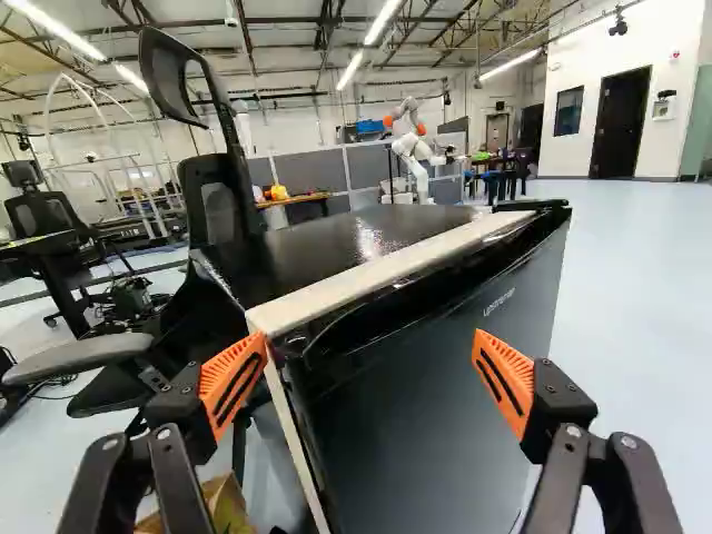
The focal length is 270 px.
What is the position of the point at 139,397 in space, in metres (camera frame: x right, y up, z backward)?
(-0.549, -0.287, -0.629)

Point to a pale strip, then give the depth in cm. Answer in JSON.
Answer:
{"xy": [388, 272], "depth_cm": 23.8}

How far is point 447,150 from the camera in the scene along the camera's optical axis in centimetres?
266.6

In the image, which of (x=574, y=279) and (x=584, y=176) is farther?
(x=584, y=176)

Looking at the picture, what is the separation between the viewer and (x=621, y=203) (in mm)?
3685

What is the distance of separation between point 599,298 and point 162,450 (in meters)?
2.100

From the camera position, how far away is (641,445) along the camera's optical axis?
0.312 ft

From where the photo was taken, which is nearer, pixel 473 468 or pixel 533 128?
pixel 473 468

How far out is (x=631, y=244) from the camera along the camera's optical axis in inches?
90.93

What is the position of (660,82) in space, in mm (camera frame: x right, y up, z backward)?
(5163, 3460, -4396)

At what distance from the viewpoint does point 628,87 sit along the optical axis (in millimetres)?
4894

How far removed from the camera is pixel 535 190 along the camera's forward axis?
18.068 ft

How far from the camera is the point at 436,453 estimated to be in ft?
0.903

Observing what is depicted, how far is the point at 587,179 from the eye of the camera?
19.943 feet

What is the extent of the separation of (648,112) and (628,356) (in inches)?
251.16

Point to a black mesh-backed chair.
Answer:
(217, 200)

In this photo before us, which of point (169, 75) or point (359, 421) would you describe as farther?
point (169, 75)

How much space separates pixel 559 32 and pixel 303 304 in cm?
879.1

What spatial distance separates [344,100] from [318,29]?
135.9cm
